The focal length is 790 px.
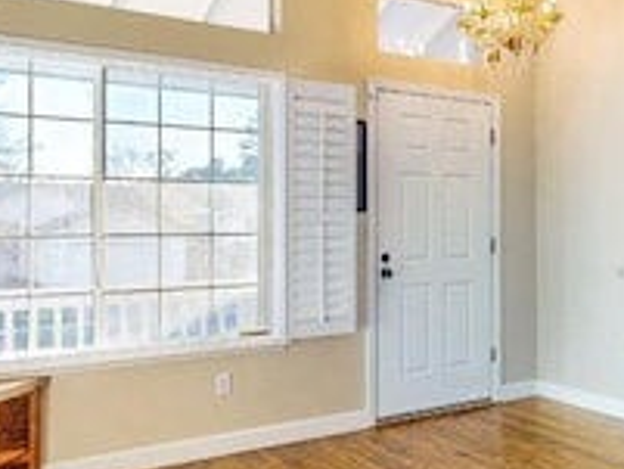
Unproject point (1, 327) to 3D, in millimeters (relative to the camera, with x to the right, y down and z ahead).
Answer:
(-1388, 430, 4053)

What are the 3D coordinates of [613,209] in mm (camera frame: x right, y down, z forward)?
(1962, -161, 4823)

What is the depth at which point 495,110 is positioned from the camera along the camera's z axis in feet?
17.3

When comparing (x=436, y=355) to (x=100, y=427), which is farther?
(x=436, y=355)

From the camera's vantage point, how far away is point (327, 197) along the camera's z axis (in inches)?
183

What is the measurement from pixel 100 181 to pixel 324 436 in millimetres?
1872

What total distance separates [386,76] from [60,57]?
1.83 metres

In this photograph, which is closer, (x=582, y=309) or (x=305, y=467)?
(x=305, y=467)

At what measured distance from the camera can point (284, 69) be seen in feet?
14.9

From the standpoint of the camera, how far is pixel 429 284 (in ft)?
16.6

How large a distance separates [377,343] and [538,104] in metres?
2.08

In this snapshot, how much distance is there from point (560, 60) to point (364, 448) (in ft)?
9.53

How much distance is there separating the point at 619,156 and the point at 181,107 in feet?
8.71

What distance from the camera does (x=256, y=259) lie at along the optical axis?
182 inches

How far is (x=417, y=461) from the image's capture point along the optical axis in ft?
13.5

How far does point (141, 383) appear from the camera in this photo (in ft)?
13.9

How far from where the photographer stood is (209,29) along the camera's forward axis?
14.3 feet

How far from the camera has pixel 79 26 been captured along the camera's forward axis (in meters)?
4.08

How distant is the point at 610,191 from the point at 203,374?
2.71m

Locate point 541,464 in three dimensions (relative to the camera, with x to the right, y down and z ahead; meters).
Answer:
(1.21, 1.18, 3.95)
